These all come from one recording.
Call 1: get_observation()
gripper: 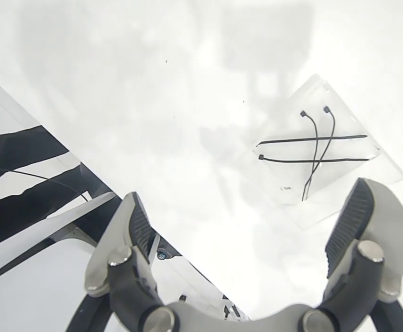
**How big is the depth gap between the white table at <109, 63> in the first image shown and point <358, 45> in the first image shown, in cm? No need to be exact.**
9cm

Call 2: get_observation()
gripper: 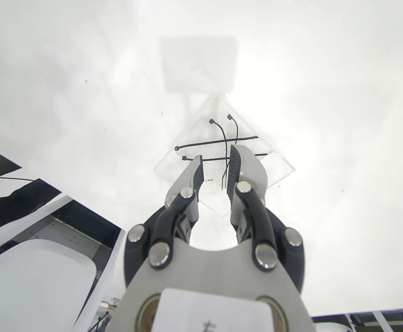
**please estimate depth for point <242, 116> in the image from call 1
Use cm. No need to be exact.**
20cm

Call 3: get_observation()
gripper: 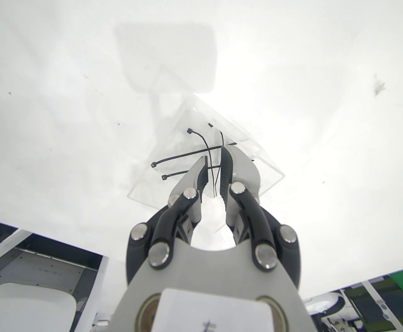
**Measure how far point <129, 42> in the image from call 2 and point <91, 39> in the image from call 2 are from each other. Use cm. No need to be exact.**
3cm

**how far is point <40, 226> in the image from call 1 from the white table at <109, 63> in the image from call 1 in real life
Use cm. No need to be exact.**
31cm

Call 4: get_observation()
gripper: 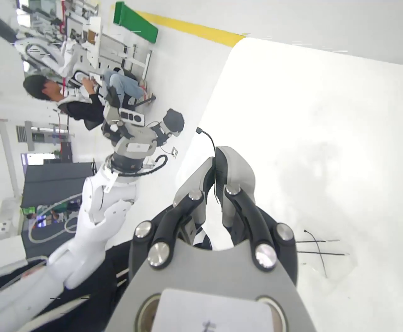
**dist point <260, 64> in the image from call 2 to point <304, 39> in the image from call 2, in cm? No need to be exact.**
4cm

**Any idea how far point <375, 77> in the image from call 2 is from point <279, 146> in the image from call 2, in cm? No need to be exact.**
9cm

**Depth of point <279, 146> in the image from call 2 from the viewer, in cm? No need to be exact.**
16cm

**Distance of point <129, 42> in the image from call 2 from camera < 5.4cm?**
No

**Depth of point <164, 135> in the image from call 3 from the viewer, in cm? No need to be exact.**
13cm

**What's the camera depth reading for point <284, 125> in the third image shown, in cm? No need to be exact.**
13cm

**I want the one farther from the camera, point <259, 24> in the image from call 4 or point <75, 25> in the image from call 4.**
Point <75, 25> in the image from call 4

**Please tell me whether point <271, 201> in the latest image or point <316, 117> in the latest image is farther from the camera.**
Point <271, 201> in the latest image

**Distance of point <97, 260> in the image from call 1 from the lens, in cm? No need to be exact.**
9cm

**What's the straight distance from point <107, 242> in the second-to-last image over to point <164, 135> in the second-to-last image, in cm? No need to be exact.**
21cm

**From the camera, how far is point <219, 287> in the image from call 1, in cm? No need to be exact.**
34cm

